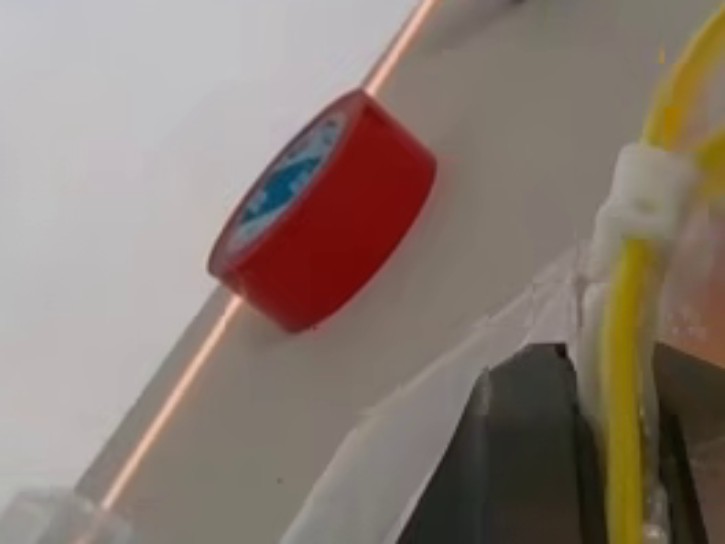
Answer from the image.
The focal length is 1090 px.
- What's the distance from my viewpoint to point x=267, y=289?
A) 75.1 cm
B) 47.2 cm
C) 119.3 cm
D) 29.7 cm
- B)
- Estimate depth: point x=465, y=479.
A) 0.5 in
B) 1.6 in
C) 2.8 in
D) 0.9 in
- C)
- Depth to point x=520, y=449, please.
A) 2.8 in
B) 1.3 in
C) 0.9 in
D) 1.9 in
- A)
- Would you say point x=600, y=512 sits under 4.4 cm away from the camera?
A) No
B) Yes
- A)
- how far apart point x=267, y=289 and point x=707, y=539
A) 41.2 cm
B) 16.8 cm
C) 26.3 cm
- A)
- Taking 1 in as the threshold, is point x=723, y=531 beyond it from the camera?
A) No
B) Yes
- B)
